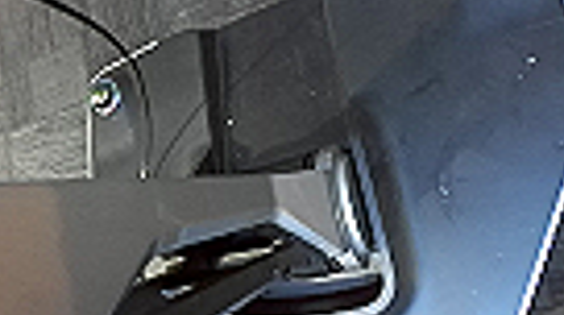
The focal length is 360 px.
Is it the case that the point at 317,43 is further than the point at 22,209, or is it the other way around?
the point at 317,43

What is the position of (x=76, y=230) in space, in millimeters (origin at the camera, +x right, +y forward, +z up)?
(-65, 117, -23)

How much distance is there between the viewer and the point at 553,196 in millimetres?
328

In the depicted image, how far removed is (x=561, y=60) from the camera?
1.127ft

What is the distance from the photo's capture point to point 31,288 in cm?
10.1

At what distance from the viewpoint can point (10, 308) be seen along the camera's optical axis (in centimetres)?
9.5

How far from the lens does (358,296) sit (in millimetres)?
400

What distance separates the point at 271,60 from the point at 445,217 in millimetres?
315

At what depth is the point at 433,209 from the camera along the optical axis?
36.9 cm

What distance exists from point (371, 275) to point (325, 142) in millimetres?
169

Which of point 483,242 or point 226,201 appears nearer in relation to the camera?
point 226,201

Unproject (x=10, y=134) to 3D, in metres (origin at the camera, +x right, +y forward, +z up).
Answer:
(-0.800, 1.099, 0.067)

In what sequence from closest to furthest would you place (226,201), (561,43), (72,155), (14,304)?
(14,304) → (226,201) → (561,43) → (72,155)

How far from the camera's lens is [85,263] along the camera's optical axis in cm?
11.6

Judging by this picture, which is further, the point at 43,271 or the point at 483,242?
the point at 483,242

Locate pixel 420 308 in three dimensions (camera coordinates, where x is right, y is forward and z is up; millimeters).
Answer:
(142, 359, -155)

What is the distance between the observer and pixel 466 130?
0.368 meters

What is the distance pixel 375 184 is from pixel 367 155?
0.113ft

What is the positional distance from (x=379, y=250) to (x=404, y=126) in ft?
0.455

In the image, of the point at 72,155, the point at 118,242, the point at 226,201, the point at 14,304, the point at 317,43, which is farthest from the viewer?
the point at 72,155

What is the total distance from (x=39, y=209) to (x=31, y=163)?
1.152m

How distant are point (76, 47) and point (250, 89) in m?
0.725

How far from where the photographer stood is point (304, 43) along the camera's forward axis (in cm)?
50.5
